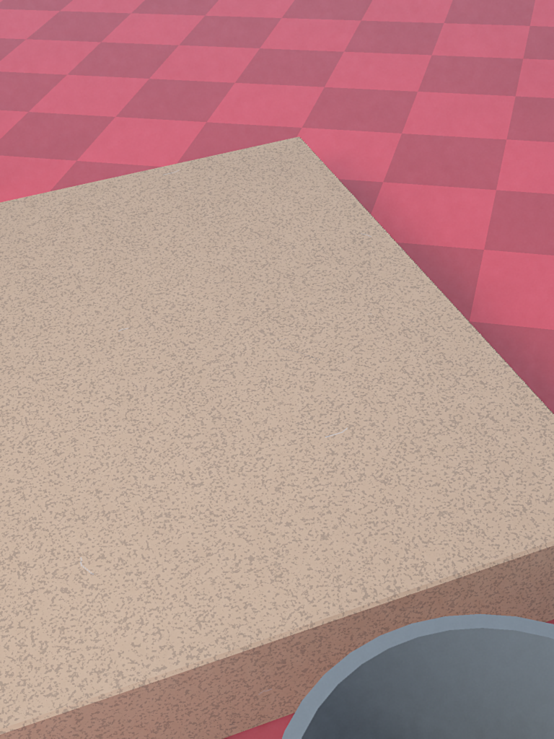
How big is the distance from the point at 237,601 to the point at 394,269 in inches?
5.99

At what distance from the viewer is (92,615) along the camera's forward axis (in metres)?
0.248

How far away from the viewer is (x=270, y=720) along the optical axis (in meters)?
0.258

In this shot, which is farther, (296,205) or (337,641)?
(296,205)

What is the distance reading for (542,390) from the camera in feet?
1.161

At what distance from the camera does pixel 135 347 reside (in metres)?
0.333

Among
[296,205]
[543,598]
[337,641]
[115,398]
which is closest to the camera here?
[337,641]

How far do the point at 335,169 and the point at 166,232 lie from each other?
0.428 ft

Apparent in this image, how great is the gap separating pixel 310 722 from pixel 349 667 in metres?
0.012

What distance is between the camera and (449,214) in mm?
451

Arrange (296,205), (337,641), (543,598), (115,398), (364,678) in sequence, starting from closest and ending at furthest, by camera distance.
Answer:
(364,678), (337,641), (543,598), (115,398), (296,205)

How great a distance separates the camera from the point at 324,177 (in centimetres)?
41.7

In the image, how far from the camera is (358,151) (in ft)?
1.655

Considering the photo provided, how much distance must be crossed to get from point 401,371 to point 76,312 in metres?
0.114

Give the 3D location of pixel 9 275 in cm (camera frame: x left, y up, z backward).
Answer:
(9.7, 3.4, -37.3)

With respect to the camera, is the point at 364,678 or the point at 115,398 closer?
the point at 364,678

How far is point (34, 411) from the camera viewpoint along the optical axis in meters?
0.311

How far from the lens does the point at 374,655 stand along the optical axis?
17.5cm

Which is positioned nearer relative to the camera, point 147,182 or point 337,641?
point 337,641

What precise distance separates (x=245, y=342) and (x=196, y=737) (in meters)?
0.127

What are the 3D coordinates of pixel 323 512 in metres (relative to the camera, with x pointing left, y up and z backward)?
(-0.012, -0.037, -0.271)

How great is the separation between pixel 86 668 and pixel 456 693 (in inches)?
3.63

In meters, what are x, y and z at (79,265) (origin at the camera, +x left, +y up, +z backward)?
(0.072, 0.038, -0.375)
